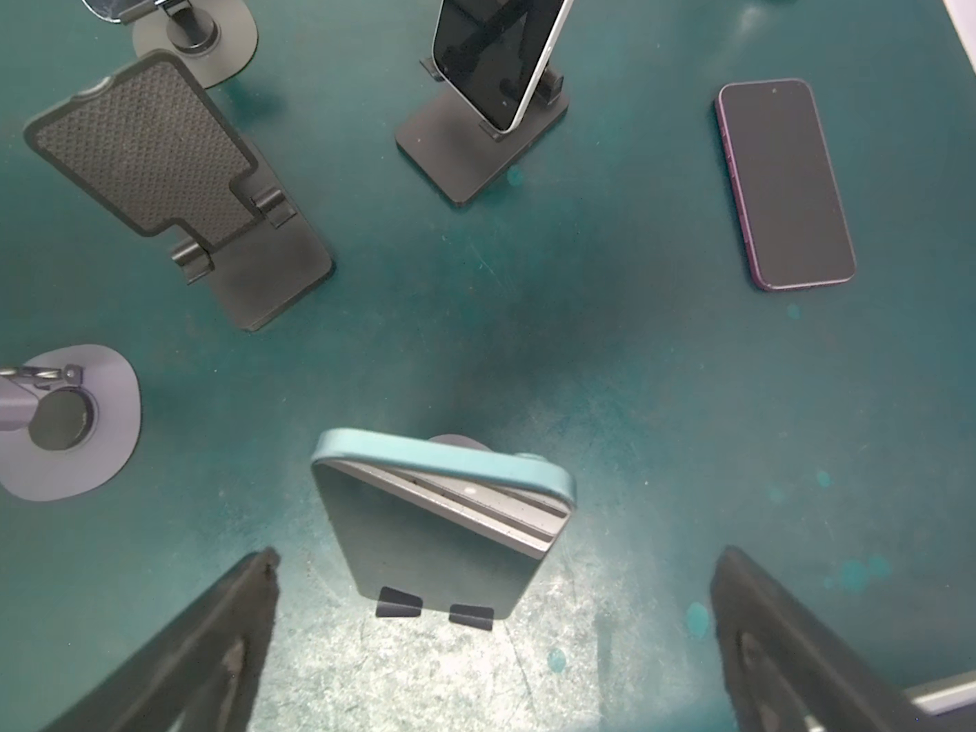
Estimate the sideways and vertical offset of the phone seen at (783, 180) from the gripper's line of sight.
Answer:
Right 0.207 m, up 0.016 m
